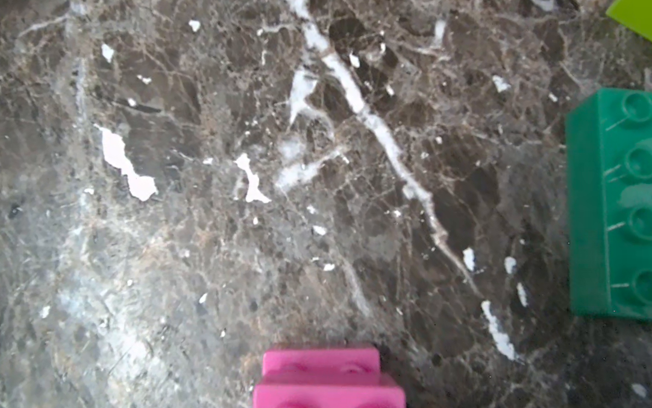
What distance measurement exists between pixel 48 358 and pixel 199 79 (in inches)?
3.92

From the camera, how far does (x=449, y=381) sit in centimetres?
12.6

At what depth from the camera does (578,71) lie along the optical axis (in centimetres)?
14.6

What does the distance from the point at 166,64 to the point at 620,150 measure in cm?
15.4

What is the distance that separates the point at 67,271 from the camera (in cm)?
13.4

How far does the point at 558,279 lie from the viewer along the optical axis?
0.434 ft

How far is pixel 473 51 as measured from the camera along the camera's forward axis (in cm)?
14.8

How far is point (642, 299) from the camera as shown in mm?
108

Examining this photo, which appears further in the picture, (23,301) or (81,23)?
(81,23)

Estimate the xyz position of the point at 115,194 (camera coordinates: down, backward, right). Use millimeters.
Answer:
(-3, -139, -73)

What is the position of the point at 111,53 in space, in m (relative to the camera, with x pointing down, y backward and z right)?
(-0.053, -0.150, -0.080)

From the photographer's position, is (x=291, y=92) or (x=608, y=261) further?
(x=291, y=92)

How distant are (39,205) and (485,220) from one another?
152mm

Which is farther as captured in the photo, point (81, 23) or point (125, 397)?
point (81, 23)

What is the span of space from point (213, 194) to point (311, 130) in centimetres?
4.0

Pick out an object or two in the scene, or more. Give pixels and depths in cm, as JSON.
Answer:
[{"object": "dark green long brick", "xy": [647, 206], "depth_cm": 11.4}]

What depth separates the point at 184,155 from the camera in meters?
0.142

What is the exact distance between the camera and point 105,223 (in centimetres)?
13.7
